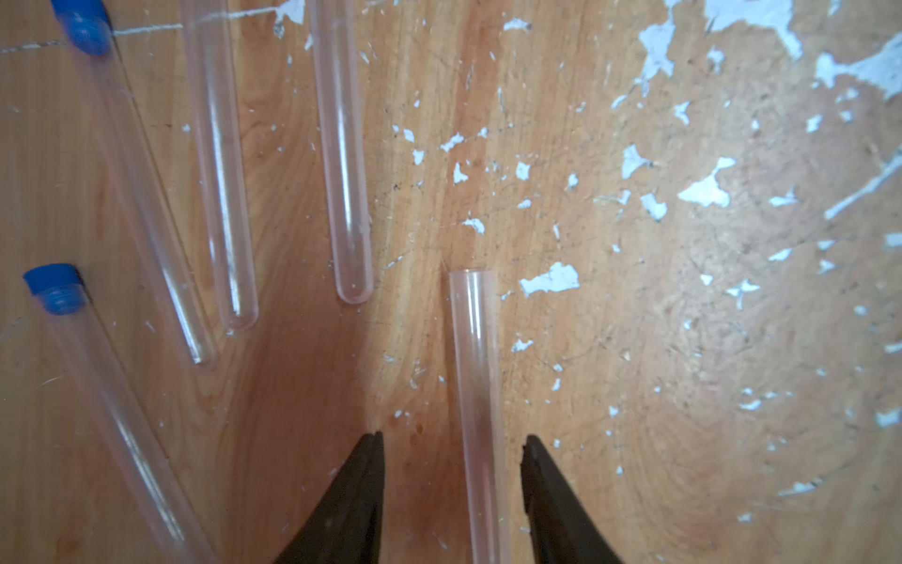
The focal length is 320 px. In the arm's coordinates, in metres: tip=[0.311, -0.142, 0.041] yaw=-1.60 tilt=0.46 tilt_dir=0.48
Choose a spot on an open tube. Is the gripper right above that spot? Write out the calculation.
Open tube: at (475, 365)
Spot straight below the gripper: (473, 407)
Error right in the picture ≈ 0.001 m
Error up in the picture ≈ 0.015 m
Picture right, in the arm's axes = (cos(yaw), sin(yaw)) = (cos(-1.60), sin(-1.60)) = (-0.029, -1.000)
Picture up, in the arm's axes = (-sin(yaw), cos(yaw)) = (1.000, -0.029)
Move = error right × picture right + error up × picture up = 0.001 × (-0.029, -1.000) + 0.015 × (1.000, -0.029) = (0.015, -0.001) m
Target = tip + move = (0.311, -0.142) + (0.015, -0.001) = (0.326, -0.143) m
Distance to move = √(0.015² + (-0.001)²) = 0.015 m
Lined up (within 0.02 m)? 0.015 < 0.02, so yes
